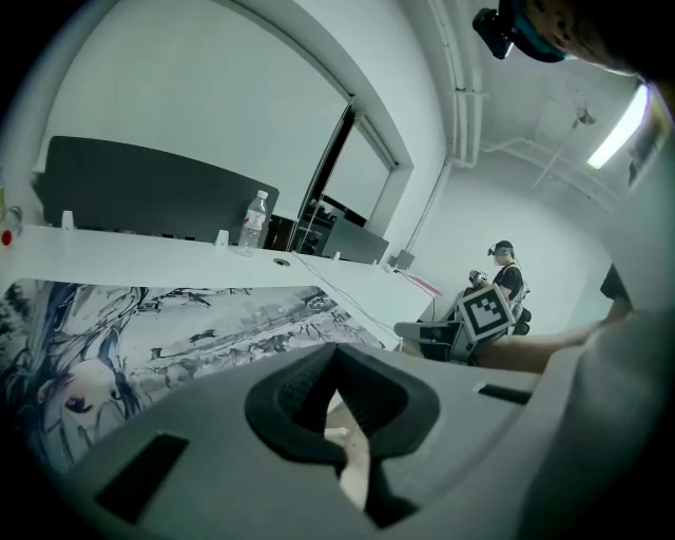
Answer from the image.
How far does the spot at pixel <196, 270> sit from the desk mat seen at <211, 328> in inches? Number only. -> 7.6
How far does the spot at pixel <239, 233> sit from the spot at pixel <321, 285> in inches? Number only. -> 13.9
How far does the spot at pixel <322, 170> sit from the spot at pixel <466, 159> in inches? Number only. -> 103.2
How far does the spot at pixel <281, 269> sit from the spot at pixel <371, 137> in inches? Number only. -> 48.9
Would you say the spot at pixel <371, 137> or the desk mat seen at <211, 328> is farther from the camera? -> spot at pixel <371, 137>
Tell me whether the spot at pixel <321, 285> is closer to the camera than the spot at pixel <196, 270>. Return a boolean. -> false
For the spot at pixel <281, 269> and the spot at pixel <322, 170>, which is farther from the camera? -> spot at pixel <322, 170>
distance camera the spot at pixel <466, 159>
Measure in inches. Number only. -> 73.3
